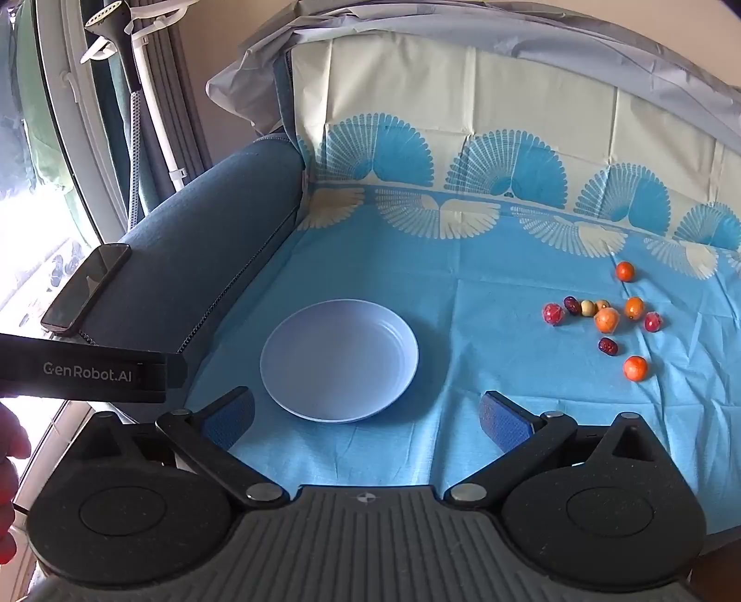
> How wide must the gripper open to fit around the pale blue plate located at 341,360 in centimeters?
19.3
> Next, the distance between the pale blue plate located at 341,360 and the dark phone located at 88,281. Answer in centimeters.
35.2
